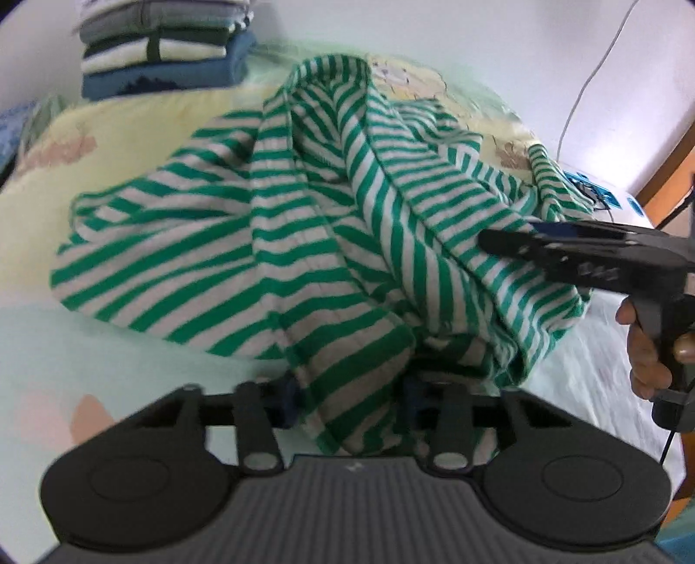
How much distance lies between the surface at (301, 18) and the surface at (145, 275), point to point? approx. 54.9 centimetres
What distance separates the surface at (424, 263) from the camera? approx. 18.4 centimetres
which is deeper the surface at (425, 216) or the surface at (515, 343) the surface at (425, 216)
Does the camera see the surface at (413, 220) from a shorter distance than the surface at (417, 95)? yes
